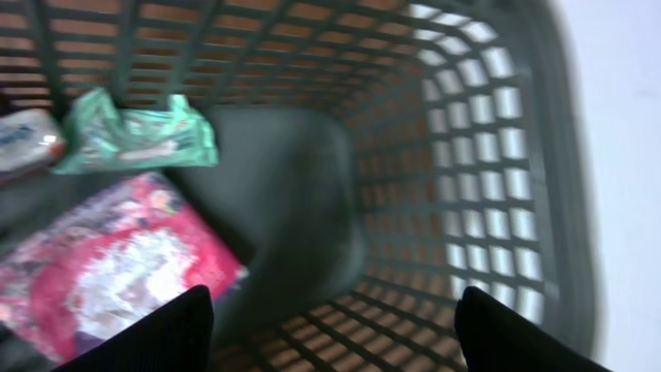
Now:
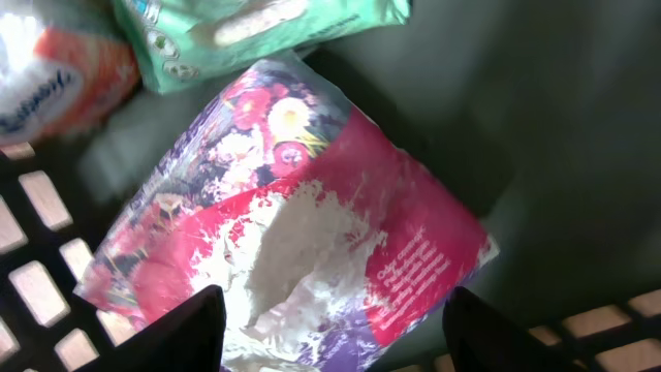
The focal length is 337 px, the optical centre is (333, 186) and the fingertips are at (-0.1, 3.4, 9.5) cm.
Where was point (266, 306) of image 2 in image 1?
[134, 285]
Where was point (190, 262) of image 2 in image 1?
[86, 264]
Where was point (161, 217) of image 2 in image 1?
[68, 239]
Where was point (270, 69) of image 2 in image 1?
[154, 176]
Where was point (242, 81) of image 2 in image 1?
[139, 178]
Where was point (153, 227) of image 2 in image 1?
[60, 245]
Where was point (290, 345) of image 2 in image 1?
[143, 307]
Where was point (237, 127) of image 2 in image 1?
[132, 198]
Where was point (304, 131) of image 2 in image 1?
[165, 205]
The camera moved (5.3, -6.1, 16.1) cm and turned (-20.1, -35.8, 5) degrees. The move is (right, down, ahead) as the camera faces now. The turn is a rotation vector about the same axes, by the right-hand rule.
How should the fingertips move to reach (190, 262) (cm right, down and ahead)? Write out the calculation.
In image 1: (86, 264)
Lens distortion: small
Without the rotation = (86, 264) rotated by (20.1, 35.8, -5) degrees = (335, 146)
Disparity in x = 335 - 190 = 145 px
Pixels from centre = 335 - 333 = 2 px
Depth = (focal length × move right - pixels from centre × move ahead) / disparity = (337 × 5.3 - 2 × 16.1) / 145 = (1786.1 - 32.2) / 145 = 1753.9 / 145 = 12.1 cm
Right of the camera = (x - centre x) × depth / focal length = (190 - 333) × 12.1 / 337 = -5.1 cm
Down from the camera = (y - centre y) × depth / focal length = (262 - 186) × 12.1 / 337 = 2.7 cm
Offset = (right, down, depth) - fingertips = (-5.1, 2.7, 12.1) - (-0.1, 3.4, 9.5) = (-5.0, -0.7, 2.6) cm
Would closing now pinch that exact spot? no
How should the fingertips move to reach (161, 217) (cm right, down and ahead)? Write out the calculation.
In image 1: (68, 239)
Lens distortion: small
Without the rotation = (68, 239) rotated by (20.1, 35.8, -5) degrees = (320, 127)
Disparity in x = 320 - 161 = 159 px
Pixels from centre = 320 - 333 = -13 px
Depth = (focal length × move right - pixels from centre × move ahead) / disparity = (337 × 5.3 - (-13) × 16.1) / 159 = (1786.1 - (-209.3)) / 159 = 1995.4 / 159 = 12.5 cm
Right of the camera = (x - centre x) × depth / focal length = (161 - 333) × 12.5 / 337 = -6.4 cm
Down from the camera = (y - centre y) × depth / focal length = (217 - 186) × 12.5 / 337 = 1.1 cm
Offset = (right, down, depth) - fingertips = (-6.4, 1.1, 12.5) - (-0.1, 3.4, 9.5) = (-6.3, -2.3, 3.0) cm
Would closing now pinch that exact spot? no
